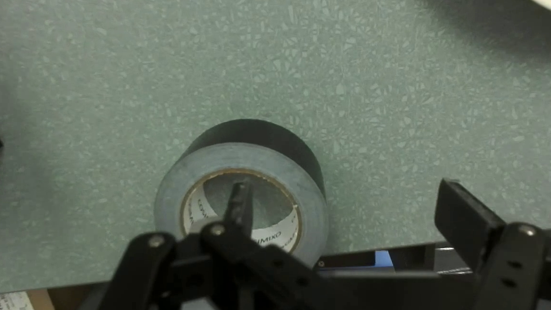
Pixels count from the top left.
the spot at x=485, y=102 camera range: 24.3 cm
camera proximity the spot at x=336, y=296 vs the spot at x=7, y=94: the spot at x=336, y=296
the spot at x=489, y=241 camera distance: 12.0 cm
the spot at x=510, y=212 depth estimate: 27.3 cm
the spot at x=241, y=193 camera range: 14.3 cm
